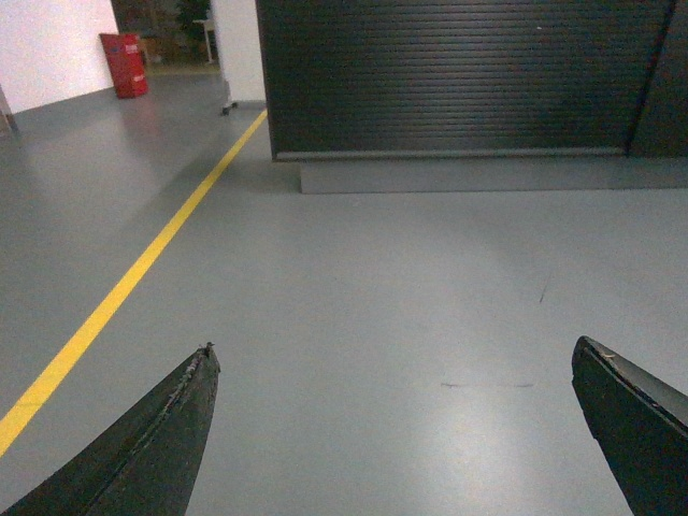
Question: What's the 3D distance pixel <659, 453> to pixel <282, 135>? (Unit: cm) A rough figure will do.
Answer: 175

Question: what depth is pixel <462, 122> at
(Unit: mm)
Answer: 1590

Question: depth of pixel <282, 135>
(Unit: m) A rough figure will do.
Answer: 1.70

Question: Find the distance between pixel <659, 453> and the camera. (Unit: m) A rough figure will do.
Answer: 0.07

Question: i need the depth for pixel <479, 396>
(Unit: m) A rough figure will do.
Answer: 0.83

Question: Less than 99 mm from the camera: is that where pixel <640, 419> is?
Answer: Yes.

